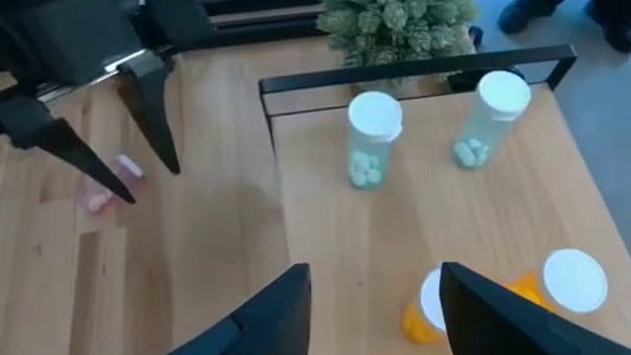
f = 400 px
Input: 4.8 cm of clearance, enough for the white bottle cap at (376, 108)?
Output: yes
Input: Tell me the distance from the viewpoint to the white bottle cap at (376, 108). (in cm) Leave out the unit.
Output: 19.6
